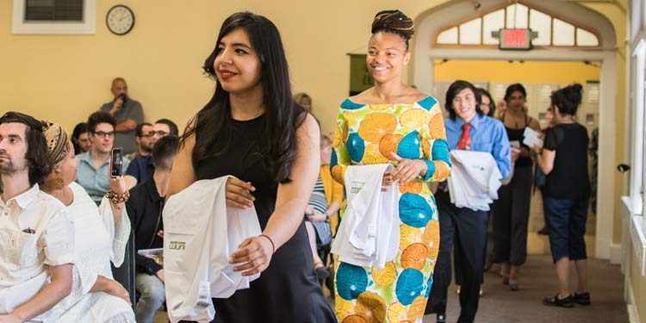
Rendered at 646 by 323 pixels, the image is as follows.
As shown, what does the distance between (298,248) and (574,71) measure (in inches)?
472

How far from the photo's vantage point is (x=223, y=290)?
2.25 m

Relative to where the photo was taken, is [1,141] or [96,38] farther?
[96,38]

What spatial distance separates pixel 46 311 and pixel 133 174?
3233 millimetres

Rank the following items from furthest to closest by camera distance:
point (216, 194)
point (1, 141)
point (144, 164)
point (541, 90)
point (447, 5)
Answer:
point (541, 90) → point (447, 5) → point (144, 164) → point (1, 141) → point (216, 194)

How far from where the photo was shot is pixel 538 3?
9.87 m

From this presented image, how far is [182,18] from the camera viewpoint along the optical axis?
400 inches

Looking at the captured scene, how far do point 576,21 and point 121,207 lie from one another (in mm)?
7351

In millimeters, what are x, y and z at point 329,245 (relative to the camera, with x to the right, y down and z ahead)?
(47, 610, 6680)

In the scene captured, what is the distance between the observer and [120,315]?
10.2 ft

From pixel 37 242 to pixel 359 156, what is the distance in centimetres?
150

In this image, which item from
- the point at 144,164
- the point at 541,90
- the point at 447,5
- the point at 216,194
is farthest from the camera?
the point at 541,90

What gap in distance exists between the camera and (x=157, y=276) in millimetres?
4812

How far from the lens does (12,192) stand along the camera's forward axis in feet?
9.46

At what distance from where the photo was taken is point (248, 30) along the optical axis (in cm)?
233

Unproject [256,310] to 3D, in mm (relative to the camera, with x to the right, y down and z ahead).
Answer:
(-167, 373, 2314)

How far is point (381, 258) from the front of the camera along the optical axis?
12.3 feet

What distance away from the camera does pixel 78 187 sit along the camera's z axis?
3379 mm

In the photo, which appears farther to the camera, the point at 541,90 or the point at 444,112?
the point at 541,90

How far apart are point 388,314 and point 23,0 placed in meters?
7.94

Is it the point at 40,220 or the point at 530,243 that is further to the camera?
the point at 530,243

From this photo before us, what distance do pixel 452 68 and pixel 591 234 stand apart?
346cm

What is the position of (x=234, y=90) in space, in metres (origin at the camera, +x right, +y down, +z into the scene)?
(-0.22, -0.18, 2.33)
